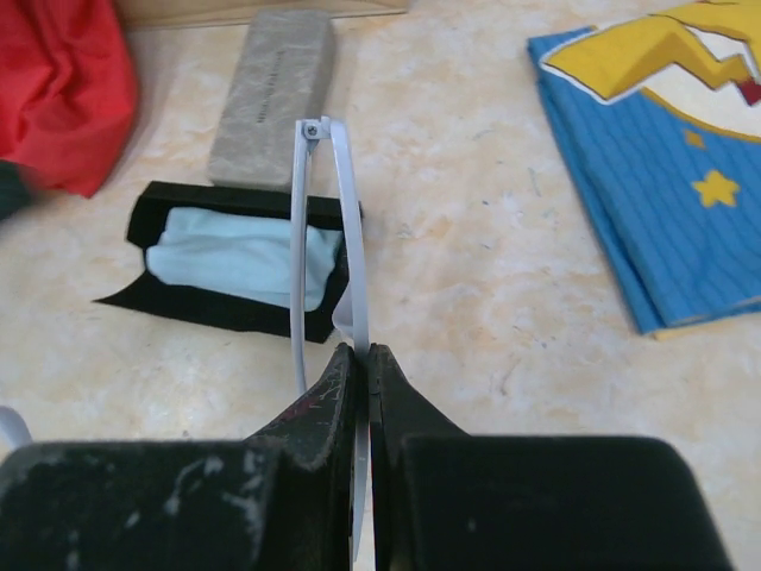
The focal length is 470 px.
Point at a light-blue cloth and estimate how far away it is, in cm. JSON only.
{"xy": [685, 258], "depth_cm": 28.1}
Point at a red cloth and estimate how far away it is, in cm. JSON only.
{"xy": [67, 74], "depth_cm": 37.4}
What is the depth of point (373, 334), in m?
0.32
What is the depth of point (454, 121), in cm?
36.1
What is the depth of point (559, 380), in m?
0.29
